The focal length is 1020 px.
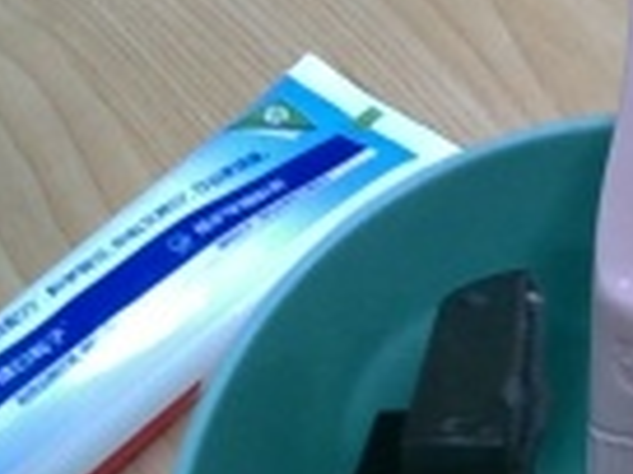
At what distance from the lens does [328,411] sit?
0.121m

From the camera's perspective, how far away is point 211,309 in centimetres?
21.6

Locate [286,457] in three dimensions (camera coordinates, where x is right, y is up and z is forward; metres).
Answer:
(-0.003, -0.025, 0.116)

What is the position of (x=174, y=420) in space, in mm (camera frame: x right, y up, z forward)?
(-29, -39, 226)

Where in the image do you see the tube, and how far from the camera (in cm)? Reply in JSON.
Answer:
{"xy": [86, 369], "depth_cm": 21.1}

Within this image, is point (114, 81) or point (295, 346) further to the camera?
point (114, 81)

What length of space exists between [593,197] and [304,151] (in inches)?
5.54

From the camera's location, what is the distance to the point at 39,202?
0.923 ft

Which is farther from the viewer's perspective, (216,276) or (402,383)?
(216,276)

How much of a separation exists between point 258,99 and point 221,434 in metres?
0.161

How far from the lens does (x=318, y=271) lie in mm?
113

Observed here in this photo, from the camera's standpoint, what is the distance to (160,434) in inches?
8.94

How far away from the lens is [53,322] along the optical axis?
21.8 cm

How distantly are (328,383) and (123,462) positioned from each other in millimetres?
113

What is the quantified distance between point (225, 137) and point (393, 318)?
135 millimetres

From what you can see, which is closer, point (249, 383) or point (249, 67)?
point (249, 383)

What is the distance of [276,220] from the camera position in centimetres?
22.5

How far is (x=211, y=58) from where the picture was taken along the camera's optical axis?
0.958 ft
